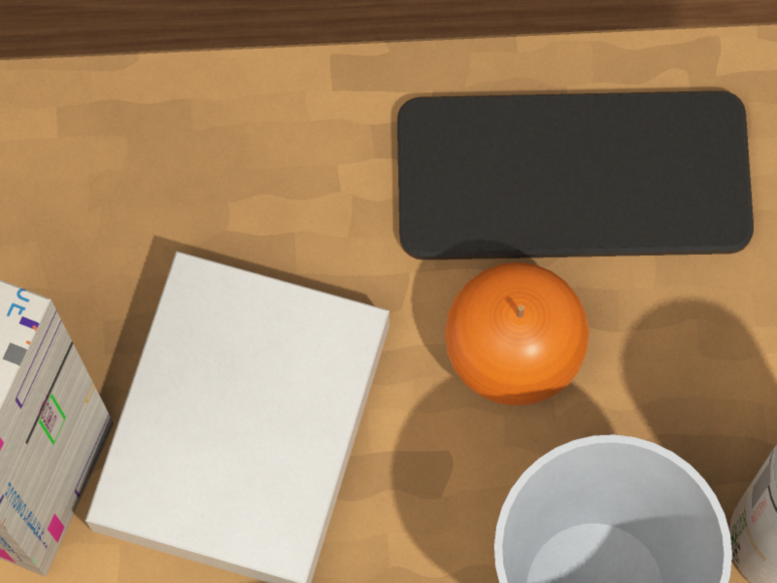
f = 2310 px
Input: How far is it from the phone at (574,175) over to the box at (239,422), in inches? Roughly is fine.
Output: 7
Input: is the box at (239,422) closer than 20 in to the camera
Output: Nope.
Input: What is the distance between the camera and the phone at (574,175), in inches? Roughly is fine.
Output: 40
Input: Does pixel (252,476) lie beyond 85 in of the camera?
Output: Nope.
Input: Along the viewing direction, how far away is pixel (475,355), in inches? Roughly is fine.
Output: 37
Input: distance camera pixel (108,108)
Give it in inches. Roughly is fine.
Output: 41
Input: How far back from the lens is pixel (680,550), in inches? Roughly is fine.
Output: 37
Input: I'd like the distance from the camera to pixel (148,335). Give it in inches. Roughly is fine.
Output: 39
